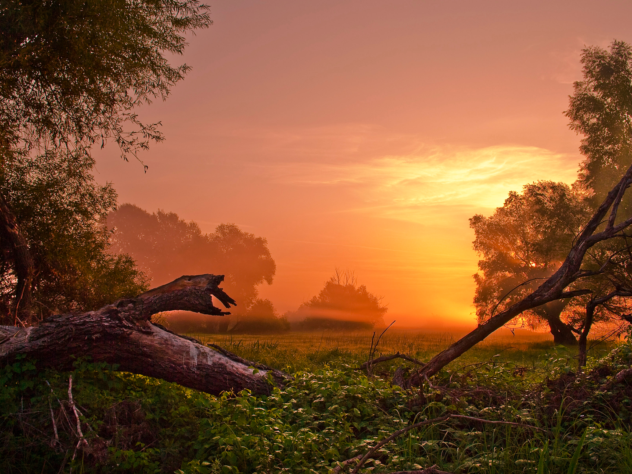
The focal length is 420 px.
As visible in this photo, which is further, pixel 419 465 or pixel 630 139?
pixel 630 139

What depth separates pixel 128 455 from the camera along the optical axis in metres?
5.13

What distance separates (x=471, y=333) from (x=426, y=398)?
236 centimetres

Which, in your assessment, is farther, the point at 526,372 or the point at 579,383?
the point at 526,372

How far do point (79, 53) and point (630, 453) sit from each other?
1408 centimetres

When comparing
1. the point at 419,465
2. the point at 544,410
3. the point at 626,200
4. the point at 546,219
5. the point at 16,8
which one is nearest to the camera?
the point at 419,465

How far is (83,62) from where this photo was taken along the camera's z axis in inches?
460

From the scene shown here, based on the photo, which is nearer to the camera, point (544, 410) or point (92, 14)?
point (544, 410)

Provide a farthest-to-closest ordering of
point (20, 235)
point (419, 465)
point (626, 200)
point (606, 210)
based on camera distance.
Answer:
point (626, 200) > point (20, 235) > point (606, 210) > point (419, 465)

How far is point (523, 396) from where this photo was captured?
6.49 m

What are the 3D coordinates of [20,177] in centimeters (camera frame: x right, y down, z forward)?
(-952, -191, 1369)

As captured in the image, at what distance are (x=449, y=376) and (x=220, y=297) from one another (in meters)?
4.76

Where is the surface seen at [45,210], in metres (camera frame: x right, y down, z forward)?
(-8.90, -0.88, 13.97)

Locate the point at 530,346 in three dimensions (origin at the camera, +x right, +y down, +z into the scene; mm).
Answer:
(11938, 6080, 23495)

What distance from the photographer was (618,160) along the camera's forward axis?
21406 millimetres

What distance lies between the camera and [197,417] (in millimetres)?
6425

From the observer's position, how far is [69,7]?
10.8 metres

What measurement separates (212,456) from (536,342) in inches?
1028

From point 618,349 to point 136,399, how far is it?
7.84m

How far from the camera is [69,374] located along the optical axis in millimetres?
6684

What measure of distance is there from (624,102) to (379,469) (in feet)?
79.3

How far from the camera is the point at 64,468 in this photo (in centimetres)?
517

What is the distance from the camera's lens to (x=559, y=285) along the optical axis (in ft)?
27.0
